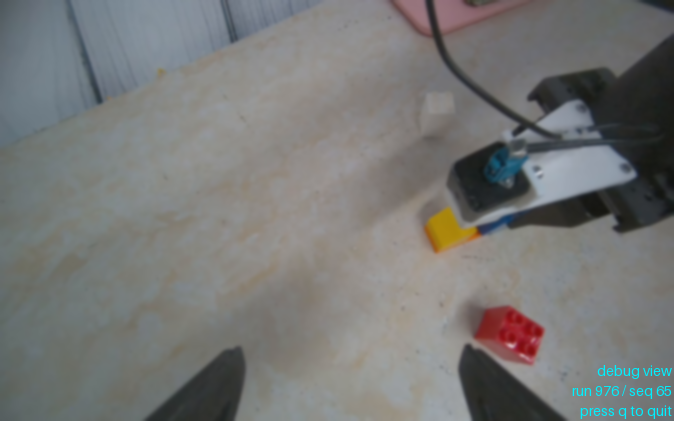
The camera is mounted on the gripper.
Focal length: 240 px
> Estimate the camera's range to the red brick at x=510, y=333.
19.4 cm
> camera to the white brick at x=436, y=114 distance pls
27.8 cm
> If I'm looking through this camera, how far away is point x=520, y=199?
13.5 cm
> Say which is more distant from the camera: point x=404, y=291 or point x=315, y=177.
point x=315, y=177
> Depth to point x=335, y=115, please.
32.5 cm
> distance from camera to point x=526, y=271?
24.8 cm
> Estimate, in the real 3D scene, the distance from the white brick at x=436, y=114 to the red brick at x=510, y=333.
22.2 cm
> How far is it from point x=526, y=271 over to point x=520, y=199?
15.8 cm
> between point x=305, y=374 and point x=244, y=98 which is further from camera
point x=244, y=98
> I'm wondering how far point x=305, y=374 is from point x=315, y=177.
19.6 cm
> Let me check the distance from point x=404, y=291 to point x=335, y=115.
23.2 cm
